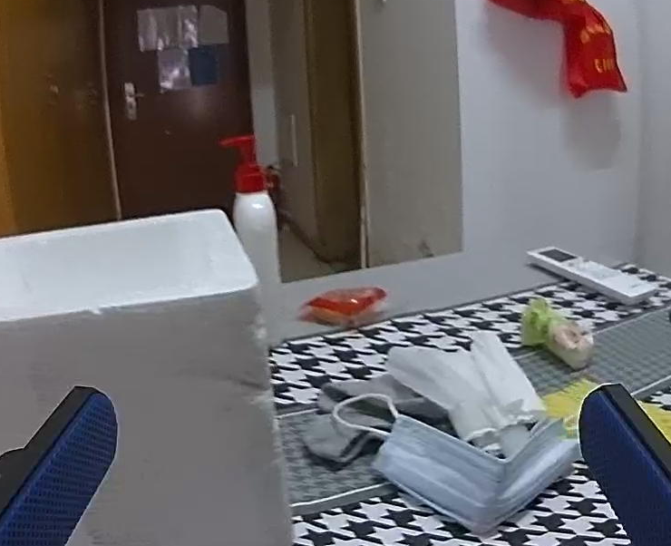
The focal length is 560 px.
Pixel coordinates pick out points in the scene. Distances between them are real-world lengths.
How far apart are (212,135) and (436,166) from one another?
254.7 centimetres

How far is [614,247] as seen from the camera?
5.998 ft

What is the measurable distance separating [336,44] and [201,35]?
1.354 m

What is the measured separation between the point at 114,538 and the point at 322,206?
289.6 centimetres

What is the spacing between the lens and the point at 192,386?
0.234m

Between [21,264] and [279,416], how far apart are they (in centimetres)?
22.1

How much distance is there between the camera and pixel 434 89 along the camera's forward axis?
1.644 meters

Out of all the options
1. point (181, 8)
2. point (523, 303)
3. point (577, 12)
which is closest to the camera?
point (523, 303)

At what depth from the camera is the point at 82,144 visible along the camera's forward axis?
2.581 meters

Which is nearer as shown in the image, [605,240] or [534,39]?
[534,39]

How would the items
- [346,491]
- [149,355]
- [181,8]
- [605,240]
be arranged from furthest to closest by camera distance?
[181,8]
[605,240]
[346,491]
[149,355]

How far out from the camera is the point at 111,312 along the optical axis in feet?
0.699

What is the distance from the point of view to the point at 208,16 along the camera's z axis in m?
3.611

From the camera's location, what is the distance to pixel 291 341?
55.0cm

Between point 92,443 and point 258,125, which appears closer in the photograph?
point 92,443

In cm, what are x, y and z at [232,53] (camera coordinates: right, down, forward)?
(-74.7, -156.4, 374.0)

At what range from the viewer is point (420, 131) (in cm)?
178.4

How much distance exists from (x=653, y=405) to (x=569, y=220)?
59.50 inches

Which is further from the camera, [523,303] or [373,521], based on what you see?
[523,303]

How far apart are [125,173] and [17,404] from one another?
388.0 centimetres

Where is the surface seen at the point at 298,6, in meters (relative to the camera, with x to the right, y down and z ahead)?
(-0.217, -1.512, 2.930)

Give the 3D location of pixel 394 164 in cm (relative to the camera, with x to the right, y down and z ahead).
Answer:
(21.9, -39.8, 203.0)

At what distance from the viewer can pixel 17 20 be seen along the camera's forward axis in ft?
4.563
